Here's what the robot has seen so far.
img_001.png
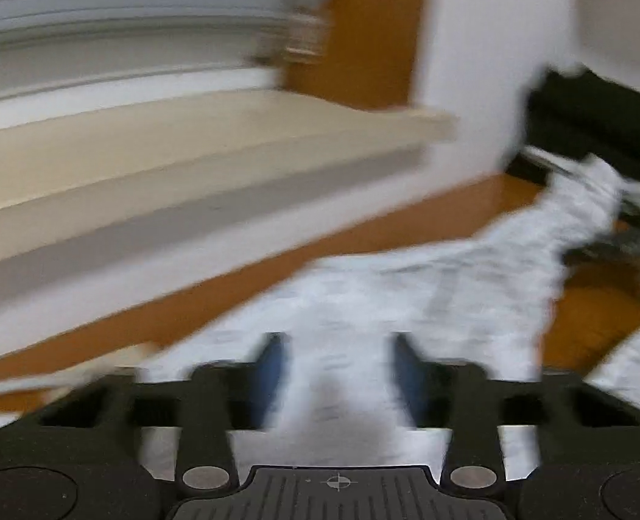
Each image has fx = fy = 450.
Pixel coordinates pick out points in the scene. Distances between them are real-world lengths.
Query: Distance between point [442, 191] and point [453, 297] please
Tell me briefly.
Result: ~26.5cm
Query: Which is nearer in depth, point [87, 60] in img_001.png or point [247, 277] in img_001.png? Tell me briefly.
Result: Point [87, 60] in img_001.png, it seems.
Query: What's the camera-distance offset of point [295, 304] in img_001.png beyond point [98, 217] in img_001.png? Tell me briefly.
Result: Depth difference is 9.7cm.
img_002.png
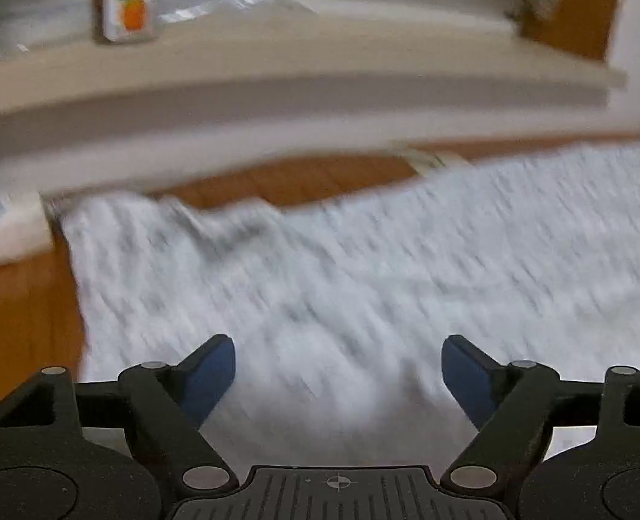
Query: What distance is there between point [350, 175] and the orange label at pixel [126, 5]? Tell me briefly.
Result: Best guess: 22.3cm.
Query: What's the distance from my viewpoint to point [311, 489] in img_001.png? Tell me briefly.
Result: The camera is 6.3cm from point [311, 489] in img_001.png.
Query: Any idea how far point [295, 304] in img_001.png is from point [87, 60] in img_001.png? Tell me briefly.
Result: They're about 23.8cm apart.
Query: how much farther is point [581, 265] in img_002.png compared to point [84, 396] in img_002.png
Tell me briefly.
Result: Something like 19.5cm.
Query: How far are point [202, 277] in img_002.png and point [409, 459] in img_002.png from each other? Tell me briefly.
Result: They're about 14.1cm apart.
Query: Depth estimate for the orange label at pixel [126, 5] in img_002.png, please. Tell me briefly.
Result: Roughly 24.1cm from the viewpoint.
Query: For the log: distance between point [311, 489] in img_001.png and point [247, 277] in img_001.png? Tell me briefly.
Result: Around 30.6cm.
